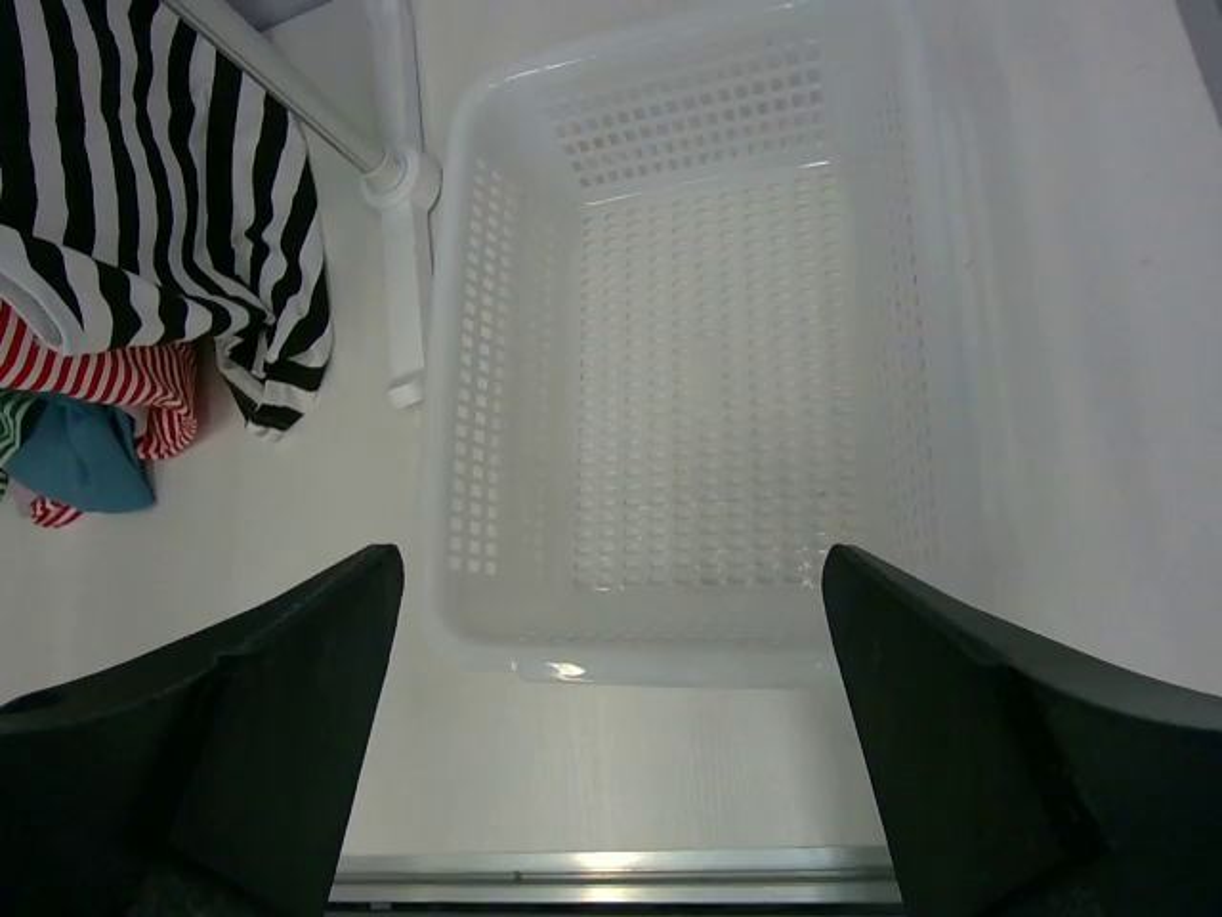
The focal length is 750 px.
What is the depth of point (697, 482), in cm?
44.8
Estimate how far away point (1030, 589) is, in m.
0.383
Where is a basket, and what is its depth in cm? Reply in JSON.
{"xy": [694, 344], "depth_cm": 46.8}
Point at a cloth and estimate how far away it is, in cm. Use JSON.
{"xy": [79, 459], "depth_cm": 57.9}
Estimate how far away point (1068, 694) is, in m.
0.077
